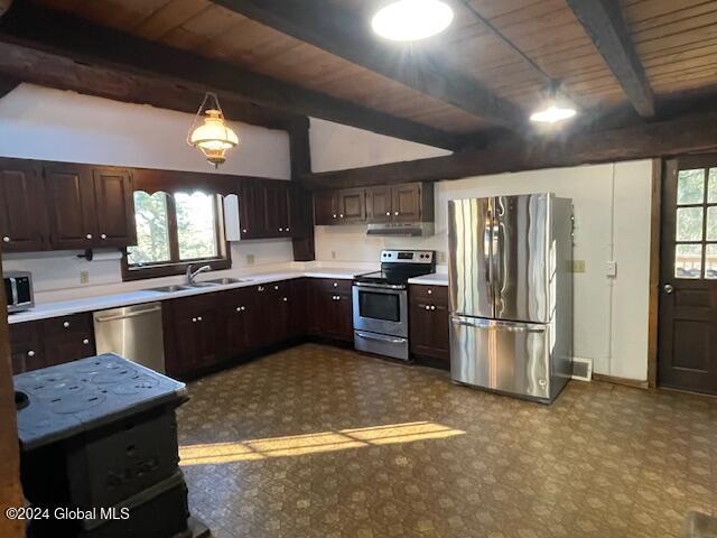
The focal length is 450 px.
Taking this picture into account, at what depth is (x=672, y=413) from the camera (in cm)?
339

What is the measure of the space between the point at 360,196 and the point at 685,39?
3550mm

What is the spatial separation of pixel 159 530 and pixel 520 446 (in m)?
2.21

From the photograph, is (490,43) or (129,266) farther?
(129,266)

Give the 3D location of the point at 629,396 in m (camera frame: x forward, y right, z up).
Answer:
(3.73, 2.26, -1.06)

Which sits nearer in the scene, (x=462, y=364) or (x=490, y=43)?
(x=490, y=43)

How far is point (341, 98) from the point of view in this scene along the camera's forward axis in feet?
9.84

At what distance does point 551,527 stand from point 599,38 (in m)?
2.27

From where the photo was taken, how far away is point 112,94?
418 cm

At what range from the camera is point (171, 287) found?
463cm

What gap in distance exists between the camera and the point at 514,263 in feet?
11.9

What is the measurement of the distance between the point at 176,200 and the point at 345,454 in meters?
3.44

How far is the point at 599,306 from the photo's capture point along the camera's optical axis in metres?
4.05

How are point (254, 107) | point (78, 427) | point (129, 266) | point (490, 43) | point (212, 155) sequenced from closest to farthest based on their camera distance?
point (78, 427) < point (490, 43) < point (212, 155) < point (129, 266) < point (254, 107)

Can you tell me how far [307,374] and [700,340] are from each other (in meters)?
3.48

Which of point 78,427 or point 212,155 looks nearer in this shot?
point 78,427

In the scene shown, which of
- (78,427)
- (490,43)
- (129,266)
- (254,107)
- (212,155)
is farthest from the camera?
(254,107)

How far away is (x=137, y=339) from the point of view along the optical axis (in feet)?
13.0

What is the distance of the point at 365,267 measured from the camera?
5.73 meters

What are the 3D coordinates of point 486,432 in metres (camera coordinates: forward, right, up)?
(3.21, 0.92, -1.18)

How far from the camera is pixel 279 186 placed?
18.6 feet

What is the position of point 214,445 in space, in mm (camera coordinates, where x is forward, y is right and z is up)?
(3145, -1016, -1245)

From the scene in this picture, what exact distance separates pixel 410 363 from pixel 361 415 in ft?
4.32
